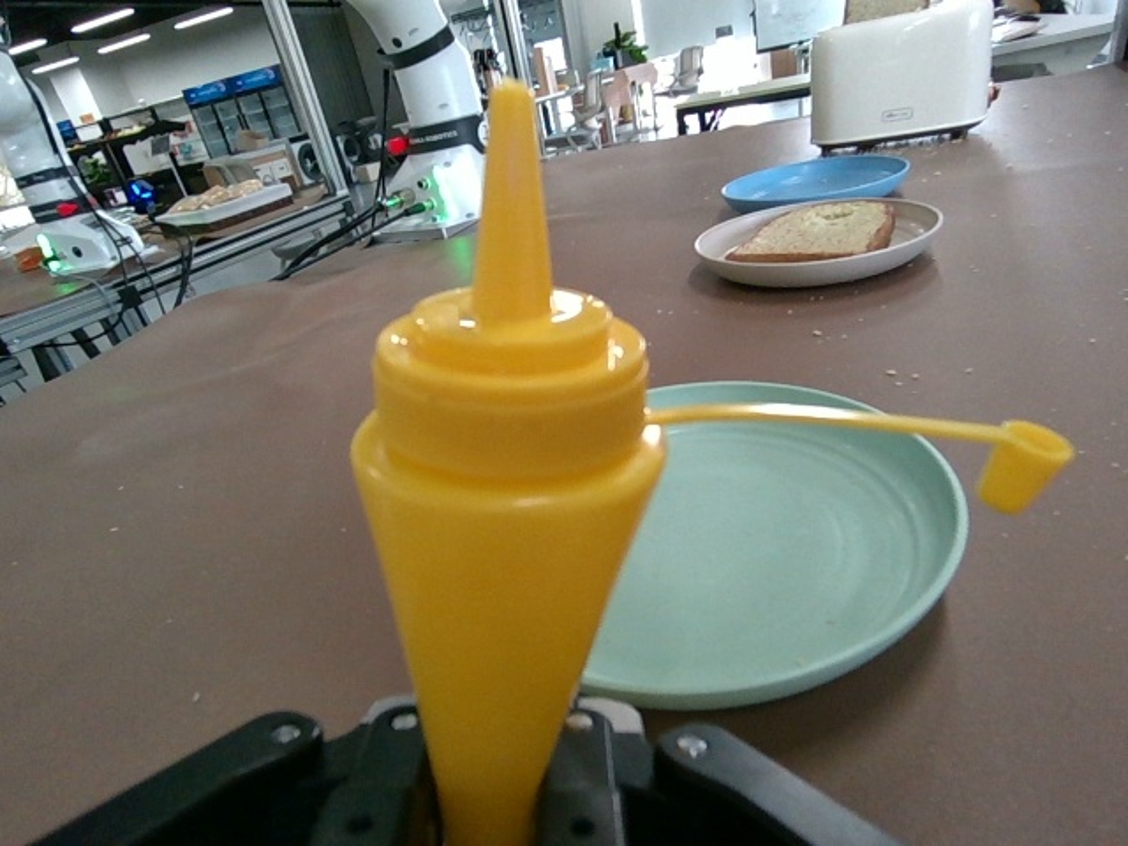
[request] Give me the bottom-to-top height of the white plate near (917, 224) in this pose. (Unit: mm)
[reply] 26
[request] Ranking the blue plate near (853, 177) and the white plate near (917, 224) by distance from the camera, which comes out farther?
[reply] blue plate
